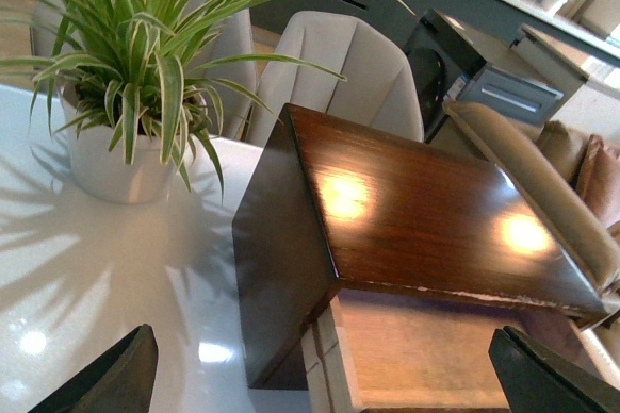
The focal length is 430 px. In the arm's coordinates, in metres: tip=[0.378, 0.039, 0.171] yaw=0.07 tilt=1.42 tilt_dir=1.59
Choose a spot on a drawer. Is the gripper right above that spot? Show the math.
Drawer: at (407, 363)
Spot straight below the gripper: below the picture
Gap right in the picture ≈ 0.203 m
Gap up in the picture ≈ 0.188 m
Picture right, in the arm's axes = (cos(yaw), sin(yaw)) = (cos(0.07), sin(0.07)) = (0.998, 0.070)
Picture up, in the arm's axes = (-sin(yaw), cos(yaw)) = (-0.070, 0.998)
Move = gap right × picture right + gap up × picture up = 0.203 × (0.998, 0.070) + 0.188 × (-0.070, 0.998) = (0.189, 0.202) m
Goal = tip + move = (0.378, 0.039) + (0.189, 0.202) = (0.567, 0.241) m
Length of the move = √(0.189² + 0.202²) = 0.277 m
Lined up (within 0.02 m)? 0.277 ≥ 0.02, so no
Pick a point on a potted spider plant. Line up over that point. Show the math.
Potted spider plant: at (130, 108)
Spot straight below the gripper: below the picture
Gap right in the picture ≈ -0.114 m
Gap up in the picture ≈ 0.320 m
Picture right, in the arm's axes = (cos(yaw), sin(yaw)) = (cos(0.07), sin(0.07)) = (0.998, 0.070)
Picture up, in the arm's axes = (-sin(yaw), cos(yaw)) = (-0.070, 0.998)
Move = gap right × picture right + gap up × picture up = -0.114 × (0.998, 0.070) + 0.320 × (-0.070, 0.998) = (-0.136, 0.311) m
Goal = tip + move = (0.378, 0.039) + (-0.136, 0.311) = (0.242, 0.350) m
Length of the move = √((-0.136)² + 0.311²) = 0.339 m
Lined up to begin with (within 0.02 m)? 0.339 ≥ 0.02, so no
